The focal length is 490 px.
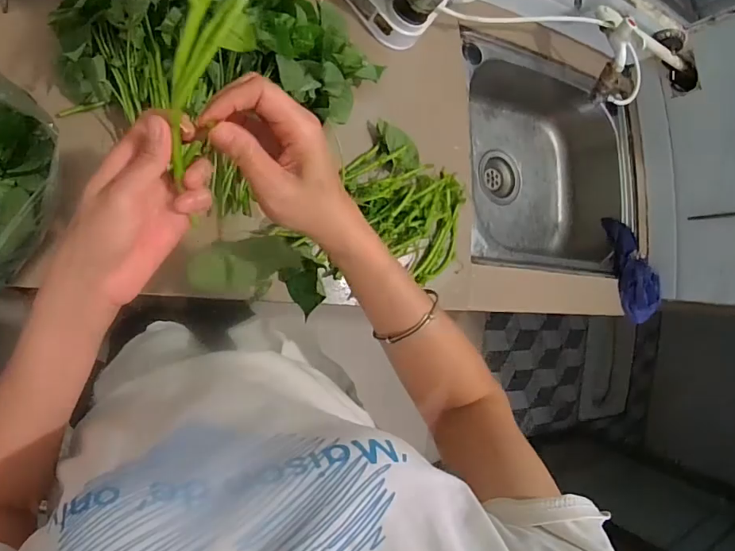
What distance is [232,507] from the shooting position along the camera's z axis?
206mm

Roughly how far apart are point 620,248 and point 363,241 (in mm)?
712

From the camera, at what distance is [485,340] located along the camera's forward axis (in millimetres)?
1699

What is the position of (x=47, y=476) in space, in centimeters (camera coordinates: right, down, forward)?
(-20.8, 14.1, 25.8)

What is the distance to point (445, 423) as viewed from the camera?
15.91 inches

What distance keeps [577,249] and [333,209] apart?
2.652ft

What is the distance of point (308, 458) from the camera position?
0.240 meters

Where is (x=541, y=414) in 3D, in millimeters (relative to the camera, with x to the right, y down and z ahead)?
(804, 588, 2016)

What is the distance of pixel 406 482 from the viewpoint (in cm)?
23.4

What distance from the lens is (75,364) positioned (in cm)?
26.4

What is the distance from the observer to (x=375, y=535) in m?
0.205

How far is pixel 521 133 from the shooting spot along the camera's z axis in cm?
96.7

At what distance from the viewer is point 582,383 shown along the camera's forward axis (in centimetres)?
212.0

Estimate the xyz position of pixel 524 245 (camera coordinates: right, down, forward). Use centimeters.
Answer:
(32.4, -5.9, 95.7)
